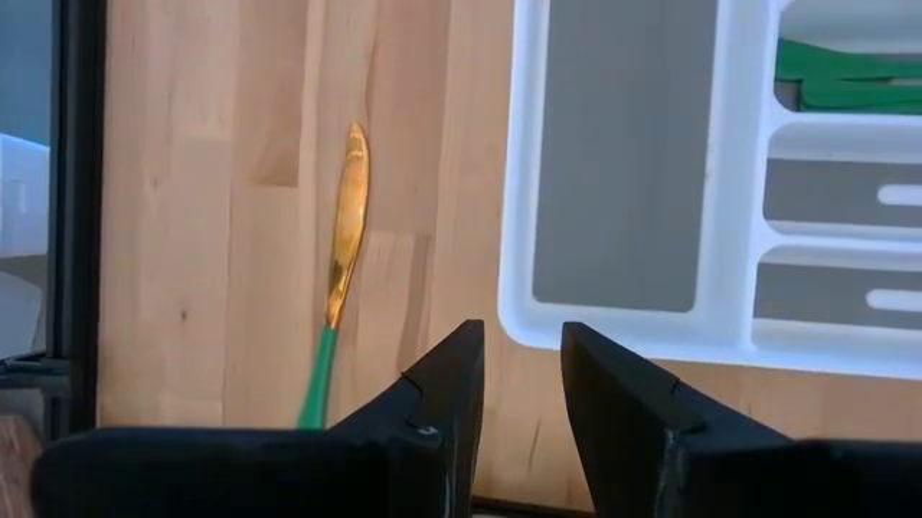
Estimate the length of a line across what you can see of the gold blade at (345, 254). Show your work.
Physical size ≈ 12.7 cm
Opposite edges: (337, 326), (361, 130)
Size in pixels = √((361 − 337)² + (326 − 130)²) = 197 px
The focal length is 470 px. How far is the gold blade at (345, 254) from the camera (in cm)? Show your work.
Depth = focal length × physical size / size in pixels = 470 × 12.7 / 197 = 30.3 cm
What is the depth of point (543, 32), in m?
0.272
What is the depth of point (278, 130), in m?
0.305
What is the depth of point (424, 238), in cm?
29.5
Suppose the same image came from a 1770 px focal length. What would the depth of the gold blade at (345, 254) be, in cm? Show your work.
Depth = focal length × physical size / size in pixels = 1770 × 12.7 / 197 = 114.1 cm
